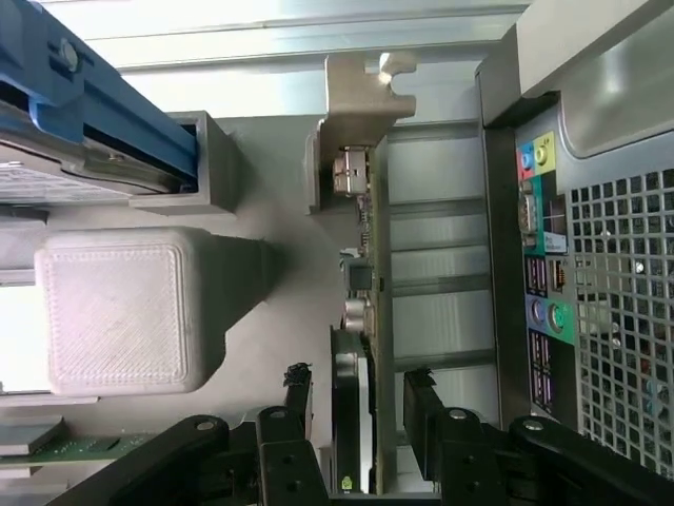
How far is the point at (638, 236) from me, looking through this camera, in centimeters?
It's roughly 12.4 cm from the lens.
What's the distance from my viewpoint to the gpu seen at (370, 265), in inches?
Estimated at 5.3 in.
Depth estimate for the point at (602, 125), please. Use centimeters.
14.1 cm or so.
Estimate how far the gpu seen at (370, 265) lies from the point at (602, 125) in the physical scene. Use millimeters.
Roughly 94 mm.
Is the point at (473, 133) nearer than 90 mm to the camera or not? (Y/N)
N
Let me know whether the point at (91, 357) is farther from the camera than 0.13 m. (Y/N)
N
